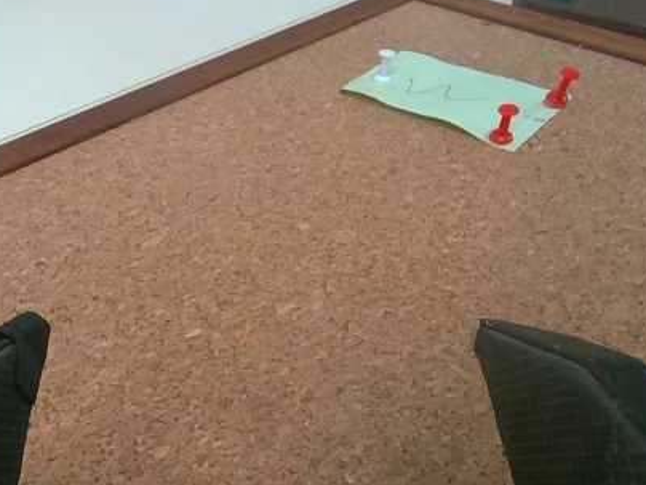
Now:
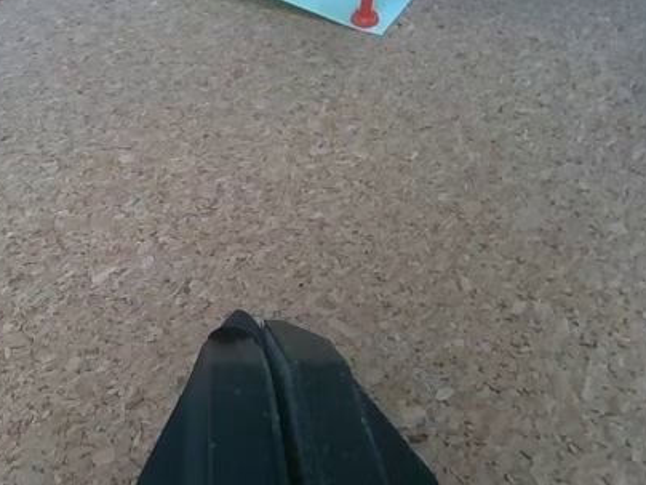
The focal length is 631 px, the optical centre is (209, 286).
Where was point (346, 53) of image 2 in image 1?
[482, 164]
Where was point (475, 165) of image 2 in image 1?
[580, 266]
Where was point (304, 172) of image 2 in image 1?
[441, 254]
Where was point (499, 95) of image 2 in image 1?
[609, 212]
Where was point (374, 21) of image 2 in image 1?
[509, 140]
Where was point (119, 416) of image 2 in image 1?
[295, 406]
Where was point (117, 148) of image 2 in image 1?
[296, 217]
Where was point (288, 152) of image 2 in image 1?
[429, 237]
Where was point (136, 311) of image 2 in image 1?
[309, 337]
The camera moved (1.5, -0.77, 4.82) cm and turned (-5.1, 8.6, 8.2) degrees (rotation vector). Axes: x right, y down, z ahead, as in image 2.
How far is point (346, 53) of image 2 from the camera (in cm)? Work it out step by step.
In image 1: (482, 164)
Lens distortion: small
Without the rotation = (482, 164) rotated by (5.1, -8.6, -8.2) degrees = (358, 82)
Shift in y = 82 - 53 = 29 px
Pixels from centre = 82 - 286 = -204 px
Depth = (focal length · move down - pixels from centre · move ahead) / shift = (631 · (-0.77) - (-204) · 4.82) / 29 = (-485.87 - (-983.28)) / 29 = 497.41 / 29 = 17.2 cm
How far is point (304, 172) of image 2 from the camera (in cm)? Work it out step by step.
In image 1: (441, 254)
Lens distortion: small
Without the rotation = (441, 254) rotated by (5.1, -8.6, -8.2) degrees = (330, 175)
Shift in x = 330 - 304 = 26 px
Pixels from centre = 330 - 209 = 121 px
Depth = (focal length · move right - pixels from centre · move ahead) / shift = (631 · 1.5 - 121 · 4.82) / 26 = (946.5 - 583.22) / 26 = 363.28 / 26 = 14.0 cm
